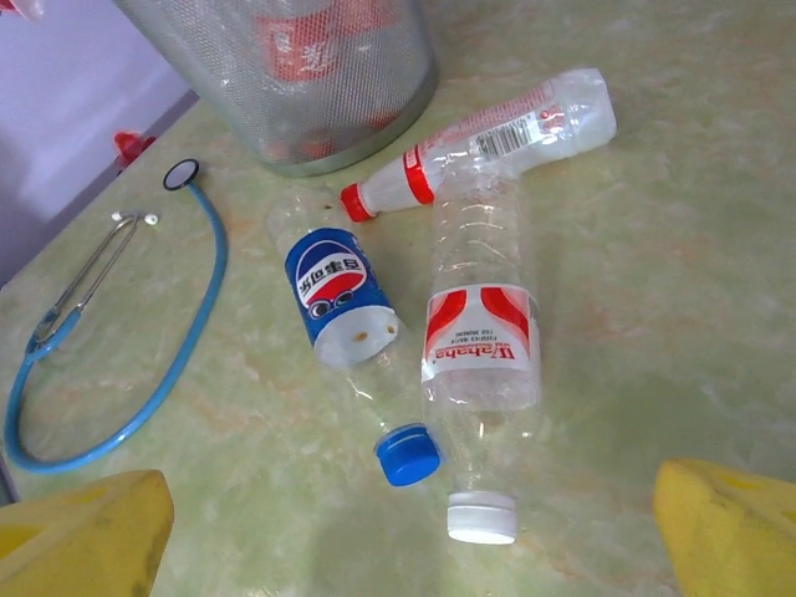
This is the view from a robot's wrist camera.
**Question:** Would it be wrong to call the white cap at pixel [481, 516] the larger one compared with the bottle at pixel [479, 372]?
**Answer:** yes

**Question:** Would sliding the red cap at pixel [350, 195] leftward in the image start closing the horizontal gap to the bottle at pixel [479, 372]?
**Answer:** no

**Question:** Suppose the camera faces due south. Is the bottle at pixel [479, 372] on the east or west side of the red cap at pixel [350, 195]?
**Answer:** west

**Question:** Which would be easier to squeeze onto a nearly full shelf, the white cap at pixel [481, 516] or the bottle at pixel [479, 372]?
**Answer:** the white cap

**Question:** Does the red cap at pixel [350, 195] fall short of being as far from the camera as the white cap at pixel [481, 516]?
**Answer:** no

**Question:** A robot must reject the incorrect claim about distance to the camera. Which does it reject: the bottle at pixel [479, 372] is nearer or the red cap at pixel [350, 195] is nearer?
**Answer:** the red cap is nearer

